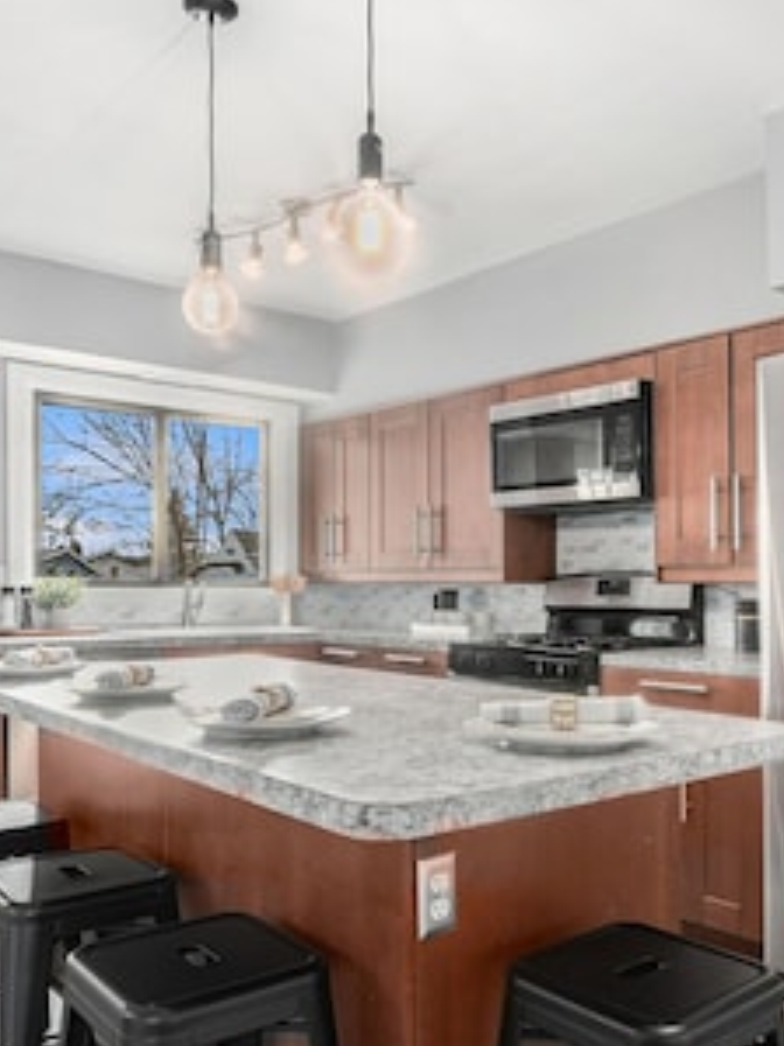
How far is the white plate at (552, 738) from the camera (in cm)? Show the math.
Endpoints: (475, 736), (652, 739)
Physical span: about 26.4 cm
Apparent span = sqrt((652 - 475)^2 + (739 - 736)^2) = 177 px
Focal length: about 1030 px
Depth = focal length * physical span / apparent span = 1030 * 26.4 / 177 = 153.6 cm
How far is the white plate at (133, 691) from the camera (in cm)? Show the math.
Endpoints: (73, 690), (181, 688)
Physical span: about 22.3 cm
Apparent span = sqrt((181 - 73)^2 + (690 - 688)^2) = 108 px
Depth = focal length * physical span / apparent span = 1030 * 22.3 / 108 = 212.7 cm
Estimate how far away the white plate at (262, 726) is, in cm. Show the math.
Endpoints: (194, 726), (347, 718)
Physical span: about 24.4 cm
Apparent span = sqrt((347 - 194)^2 + (726 - 718)^2) = 153 px
Depth = focal length * physical span / apparent span = 1030 * 24.4 / 153 = 164.3 cm
